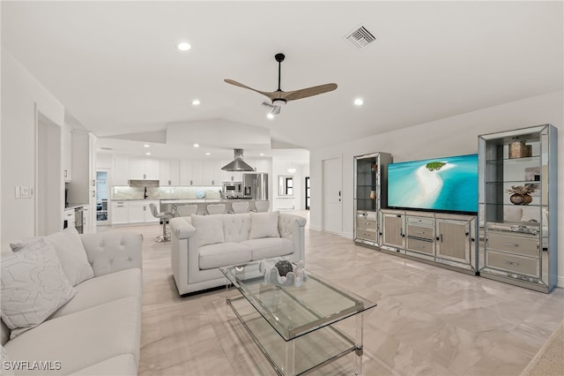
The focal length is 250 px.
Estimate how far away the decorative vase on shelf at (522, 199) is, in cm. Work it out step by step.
Endpoints: (509, 199), (532, 199)
Actual span ≈ 29.9 cm
Span in the image = 532 - 509 = 23 px
Distance from the camera = focal length · actual span / span in the image = 250 · 29.9 / 23 = 325.0 cm
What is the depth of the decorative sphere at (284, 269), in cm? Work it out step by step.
Endpoints: (274, 266), (293, 266)
Actual span ≈ 16.8 cm
Span in the image = 293 - 274 = 19 px
Distance from the camera = focal length · actual span / span in the image = 250 · 16.8 / 19 = 221.1 cm
